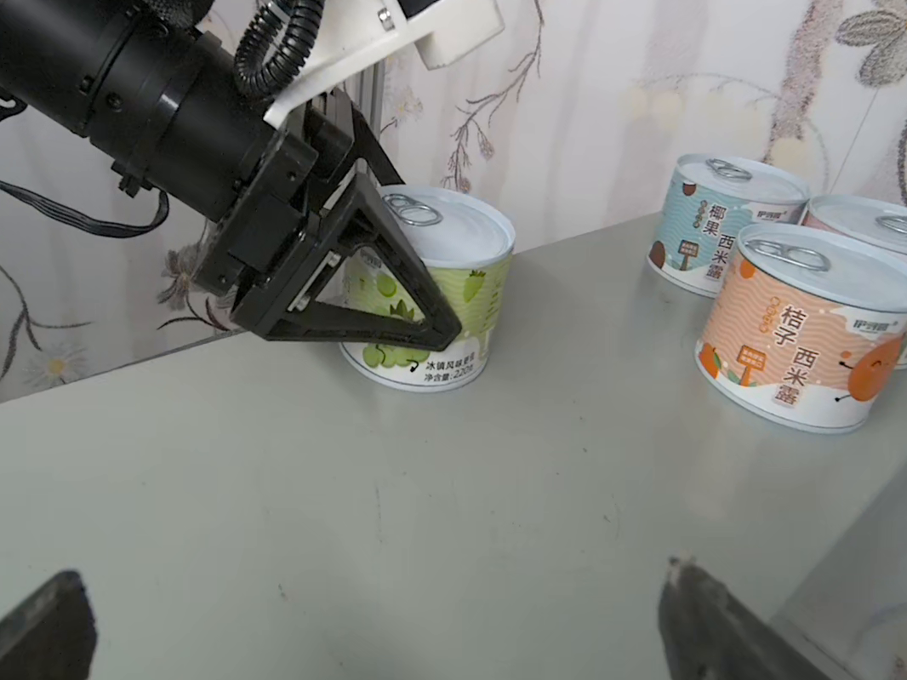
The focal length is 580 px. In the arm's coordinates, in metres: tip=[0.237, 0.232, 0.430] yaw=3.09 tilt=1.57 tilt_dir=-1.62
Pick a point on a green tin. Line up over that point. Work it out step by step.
Green tin: at (447, 233)
Where the gripper would land: below the picture
Offset right in the picture ≈ 0.035 m
Offset up in the picture ≈ 0.170 m
Picture right, in the arm's axes = (cos(yaw), sin(yaw)) = (cos(3.09), sin(3.09)) = (-0.999, 0.052)
Picture up, in the arm's axes = (-sin(yaw), cos(yaw)) = (-0.052, -0.999)
Move = offset right × picture right + offset up × picture up = 0.035 × (-0.999, 0.052) + 0.170 × (-0.052, -0.999) = (-0.044, -0.168) m
Target = tip + move = (0.237, 0.232) + (-0.044, -0.168) = (0.193, 0.064) m
Length of the move = √((-0.044)² + (-0.168)²) = 0.174 m
Lined up before the move (within 0.02 m)? 0.174 ≥ 0.02, so no
